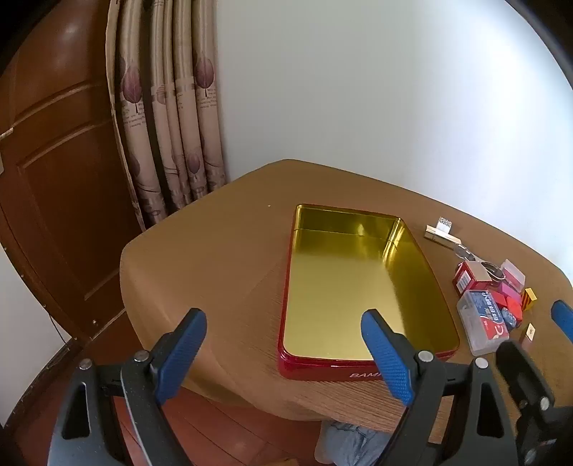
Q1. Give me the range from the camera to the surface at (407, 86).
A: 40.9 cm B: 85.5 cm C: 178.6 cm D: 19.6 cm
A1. A

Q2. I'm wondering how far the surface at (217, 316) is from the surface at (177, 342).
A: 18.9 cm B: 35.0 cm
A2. A

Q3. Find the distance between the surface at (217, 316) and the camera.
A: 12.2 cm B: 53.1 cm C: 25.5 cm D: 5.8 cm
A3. C

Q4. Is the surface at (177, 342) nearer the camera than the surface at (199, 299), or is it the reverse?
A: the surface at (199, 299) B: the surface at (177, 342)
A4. B

